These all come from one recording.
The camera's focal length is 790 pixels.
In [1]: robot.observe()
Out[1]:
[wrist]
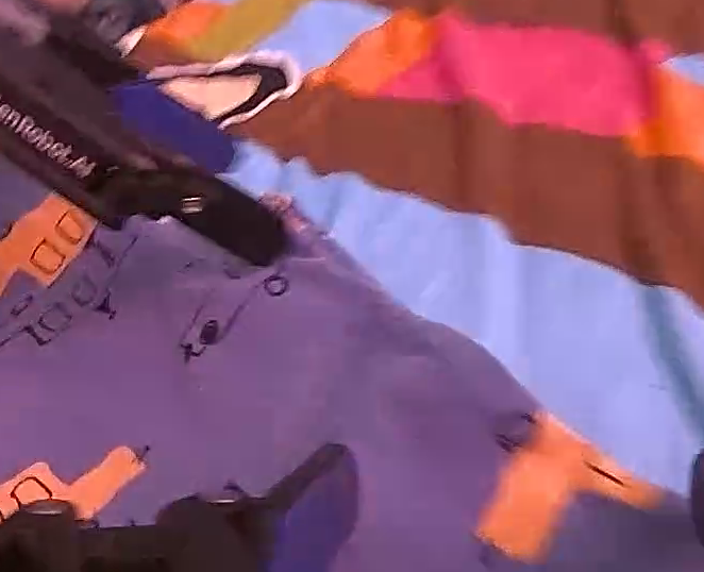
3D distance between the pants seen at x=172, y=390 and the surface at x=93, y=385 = 3.5 cm
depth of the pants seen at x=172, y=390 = 24.7 cm
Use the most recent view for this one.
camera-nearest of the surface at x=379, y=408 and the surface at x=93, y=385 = the surface at x=379, y=408
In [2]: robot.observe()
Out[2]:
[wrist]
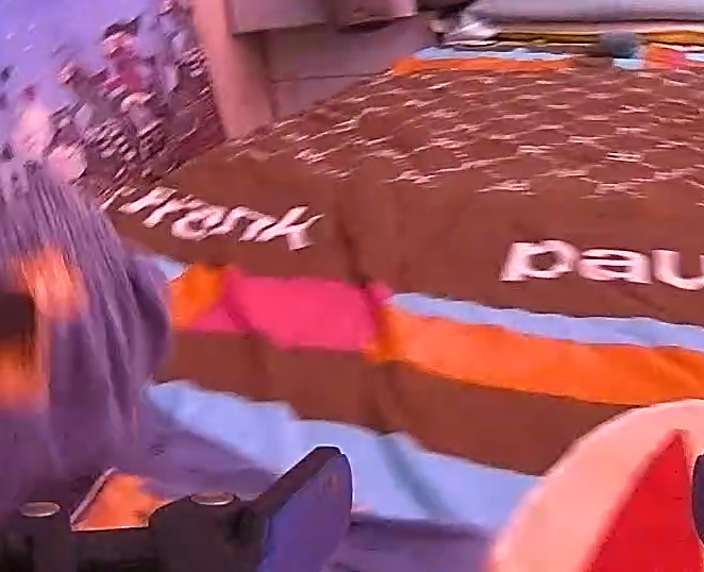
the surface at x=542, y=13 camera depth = 141.4 cm
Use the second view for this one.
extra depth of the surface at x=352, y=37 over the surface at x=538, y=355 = 113.3 cm
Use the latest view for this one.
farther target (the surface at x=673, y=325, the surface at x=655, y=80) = the surface at x=655, y=80
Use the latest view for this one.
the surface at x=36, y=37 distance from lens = 113.0 cm
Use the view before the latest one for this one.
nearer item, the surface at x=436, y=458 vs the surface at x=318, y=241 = the surface at x=436, y=458
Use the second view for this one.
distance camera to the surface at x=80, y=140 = 120.7 cm
